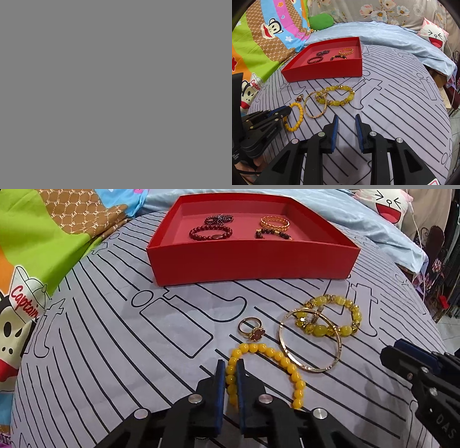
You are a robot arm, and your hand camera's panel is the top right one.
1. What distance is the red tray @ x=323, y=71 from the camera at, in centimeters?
About 20.5 centimeters
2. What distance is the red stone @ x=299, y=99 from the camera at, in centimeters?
About 19.1 centimeters
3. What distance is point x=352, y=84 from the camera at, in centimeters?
About 20.1 centimeters
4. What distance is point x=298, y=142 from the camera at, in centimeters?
About 6.3 centimeters
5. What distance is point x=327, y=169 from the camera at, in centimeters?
About 9.7 centimeters
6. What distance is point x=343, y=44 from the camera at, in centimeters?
About 35.7 centimeters
